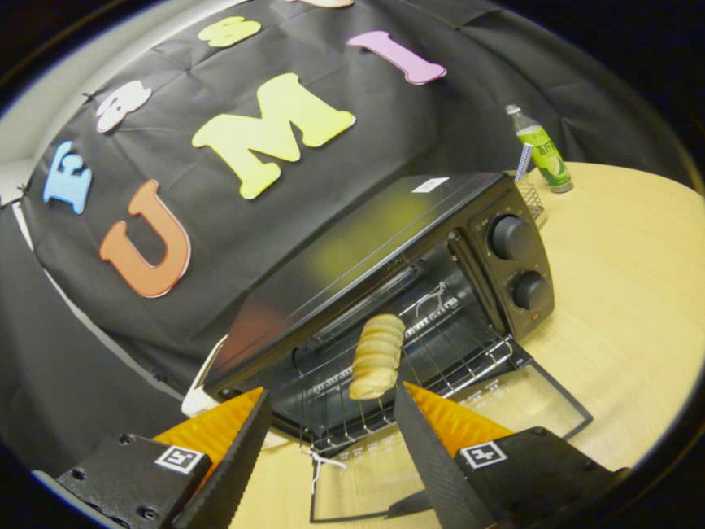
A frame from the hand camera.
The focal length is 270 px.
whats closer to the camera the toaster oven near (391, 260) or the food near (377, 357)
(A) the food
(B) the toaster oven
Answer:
B
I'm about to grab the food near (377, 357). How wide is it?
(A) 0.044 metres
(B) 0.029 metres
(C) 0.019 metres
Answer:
A
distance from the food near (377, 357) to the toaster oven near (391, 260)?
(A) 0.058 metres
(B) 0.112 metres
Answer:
B
